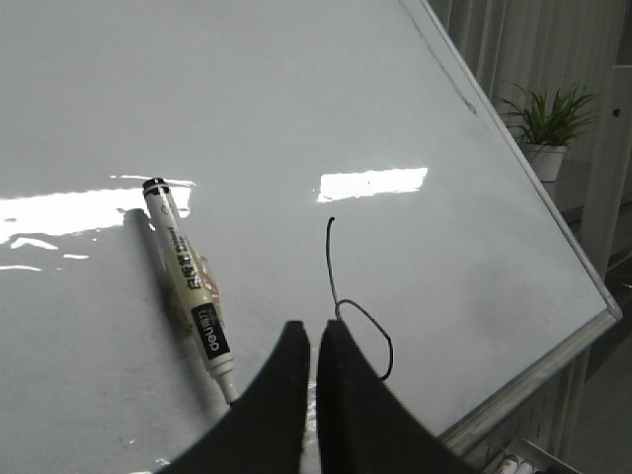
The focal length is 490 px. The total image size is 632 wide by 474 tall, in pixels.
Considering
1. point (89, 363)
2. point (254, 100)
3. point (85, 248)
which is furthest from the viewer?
point (254, 100)

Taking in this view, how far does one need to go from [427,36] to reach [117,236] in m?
0.546

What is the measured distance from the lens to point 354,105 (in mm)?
494

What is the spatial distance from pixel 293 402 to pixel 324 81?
0.437m

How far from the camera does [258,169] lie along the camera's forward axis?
37.5cm

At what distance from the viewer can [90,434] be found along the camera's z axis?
0.228 metres

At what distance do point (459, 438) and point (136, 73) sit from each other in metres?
0.349

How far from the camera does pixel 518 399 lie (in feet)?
1.365

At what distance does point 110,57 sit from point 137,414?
0.776ft

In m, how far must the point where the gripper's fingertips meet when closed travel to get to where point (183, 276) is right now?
0.166

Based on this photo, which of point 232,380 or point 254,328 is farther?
point 254,328

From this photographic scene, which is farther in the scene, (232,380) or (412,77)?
(412,77)

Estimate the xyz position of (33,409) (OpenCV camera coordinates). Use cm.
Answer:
(-12.7, 8.6, 22.1)

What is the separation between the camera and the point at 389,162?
0.481m

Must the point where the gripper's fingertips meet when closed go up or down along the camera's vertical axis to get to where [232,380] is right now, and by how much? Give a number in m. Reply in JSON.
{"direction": "down", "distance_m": 0.050}

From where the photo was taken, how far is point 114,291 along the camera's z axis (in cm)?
26.7

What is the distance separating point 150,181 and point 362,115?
0.265m

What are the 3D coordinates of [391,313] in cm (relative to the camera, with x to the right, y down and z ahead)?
(5.8, 7.5, 37.7)

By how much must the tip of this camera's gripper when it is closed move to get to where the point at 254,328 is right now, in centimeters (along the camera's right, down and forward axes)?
(-3.9, 3.6, 18.8)

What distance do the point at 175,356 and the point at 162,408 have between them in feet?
0.089

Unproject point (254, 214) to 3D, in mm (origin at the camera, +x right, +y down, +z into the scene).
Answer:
(-45, -2, 351)

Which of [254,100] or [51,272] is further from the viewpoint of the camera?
[254,100]

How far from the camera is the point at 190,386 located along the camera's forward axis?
26.5cm

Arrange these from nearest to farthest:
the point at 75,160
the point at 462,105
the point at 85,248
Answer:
the point at 85,248
the point at 75,160
the point at 462,105

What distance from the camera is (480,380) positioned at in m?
0.401

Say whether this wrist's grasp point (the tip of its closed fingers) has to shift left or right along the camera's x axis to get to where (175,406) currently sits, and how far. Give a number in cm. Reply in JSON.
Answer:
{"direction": "left", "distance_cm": 7.3}

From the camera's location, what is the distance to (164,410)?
251 mm
